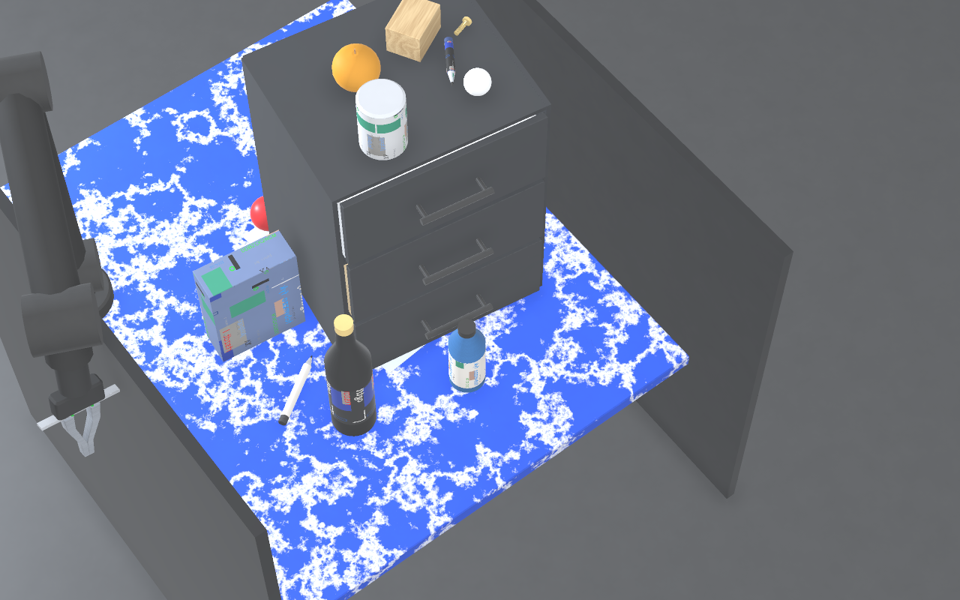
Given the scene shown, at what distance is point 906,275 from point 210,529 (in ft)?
6.376

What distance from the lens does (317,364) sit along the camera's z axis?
333.7 centimetres

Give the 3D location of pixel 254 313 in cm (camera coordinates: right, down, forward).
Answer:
(-37.8, 2.3, 327.5)

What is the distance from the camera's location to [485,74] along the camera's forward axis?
2.969 metres

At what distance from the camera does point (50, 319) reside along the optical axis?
2787 mm

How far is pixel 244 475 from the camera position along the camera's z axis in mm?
3223

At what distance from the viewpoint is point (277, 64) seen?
3029 mm

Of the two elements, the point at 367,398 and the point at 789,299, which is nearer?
the point at 367,398

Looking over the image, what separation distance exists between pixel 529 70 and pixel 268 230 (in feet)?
2.035

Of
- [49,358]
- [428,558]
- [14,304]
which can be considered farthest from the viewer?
[428,558]

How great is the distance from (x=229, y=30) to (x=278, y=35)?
1.021m

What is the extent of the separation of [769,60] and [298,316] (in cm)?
175.1

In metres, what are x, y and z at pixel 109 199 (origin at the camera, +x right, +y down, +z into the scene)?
(-0.667, -0.180, 3.520)

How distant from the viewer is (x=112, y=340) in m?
2.902

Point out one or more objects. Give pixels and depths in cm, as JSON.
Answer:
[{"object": "can", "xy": [382, 118], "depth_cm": 284.1}, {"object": "bolt", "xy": [463, 25], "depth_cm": 305.8}]

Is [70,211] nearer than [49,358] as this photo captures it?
No

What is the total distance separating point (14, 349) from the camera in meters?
3.799

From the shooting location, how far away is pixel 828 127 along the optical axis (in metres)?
4.555
